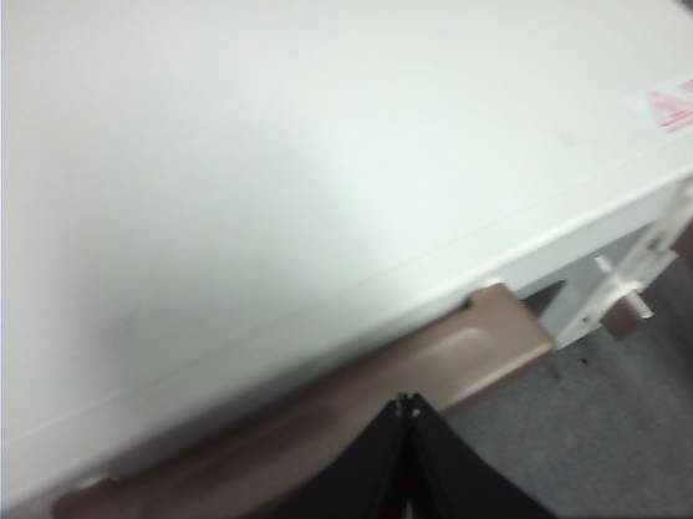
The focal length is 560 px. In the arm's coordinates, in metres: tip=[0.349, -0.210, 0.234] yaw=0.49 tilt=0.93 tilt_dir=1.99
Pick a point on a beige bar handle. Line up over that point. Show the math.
Beige bar handle: pixel (372, 398)
Where the gripper would land: (406, 455)
Offset right in the image ≈ -0.008 m
Offset up in the image ≈ 0.019 m
Image right, in the arm's axes = (cos(yaw), sin(yaw)) = (cos(0.49), sin(0.49)) = (0.882, 0.471)
Image up, in the arm's axes = (-sin(yaw), cos(yaw)) = (-0.471, 0.882)
Move = offset right × image right + offset up × image up = -0.008 × (0.882, 0.471) + 0.019 × (-0.471, 0.882) = (-0.016, 0.013) m
Goal = tip + move = (0.349, -0.210) + (-0.016, 0.013) = (0.333, -0.197) m
Length of the move = √((-0.016)² + 0.013²) = 0.021 m
Lined up already (within 0.02 m)? 0.021 ≥ 0.02, so no
